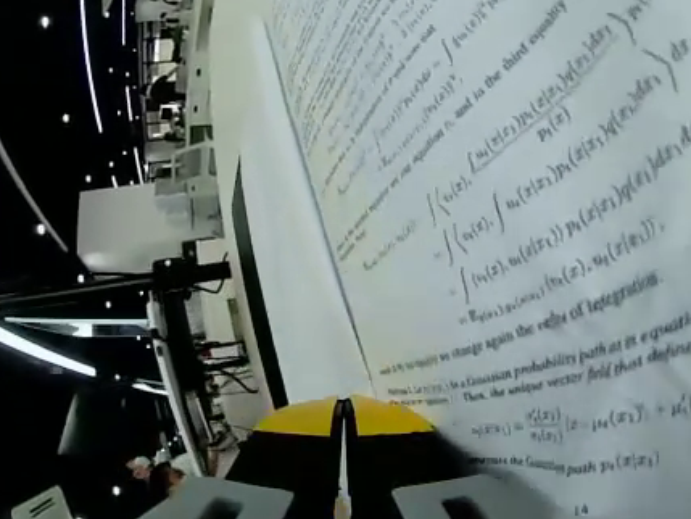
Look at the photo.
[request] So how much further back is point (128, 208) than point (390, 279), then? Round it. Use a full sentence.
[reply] Point (128, 208) sits deeper in the scene than point (390, 279), by 367cm.
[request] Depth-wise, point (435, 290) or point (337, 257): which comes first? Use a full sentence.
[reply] Between point (337, 257) and point (435, 290), the nearer to the camera turns out to be point (435, 290).
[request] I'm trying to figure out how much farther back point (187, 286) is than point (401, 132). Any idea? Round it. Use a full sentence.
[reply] The depth of point (187, 286) exceeds that of point (401, 132) by 44cm.
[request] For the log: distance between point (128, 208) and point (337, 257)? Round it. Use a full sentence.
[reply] The actual distance between point (128, 208) and point (337, 257) is close to 467cm.
